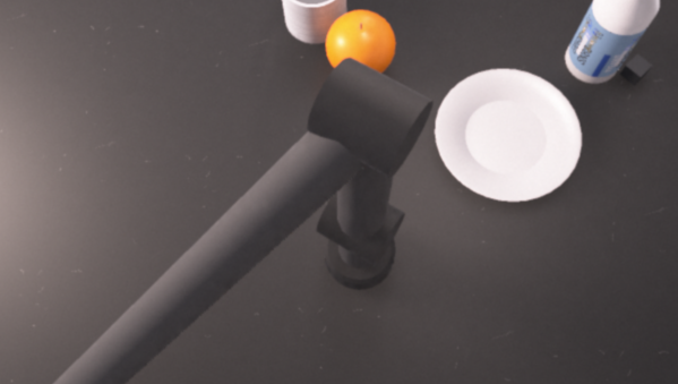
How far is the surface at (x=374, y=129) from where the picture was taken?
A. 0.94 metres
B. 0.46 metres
B
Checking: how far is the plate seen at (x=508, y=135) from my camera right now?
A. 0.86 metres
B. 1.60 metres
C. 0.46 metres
A
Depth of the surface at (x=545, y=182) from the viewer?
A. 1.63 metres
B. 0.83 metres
B
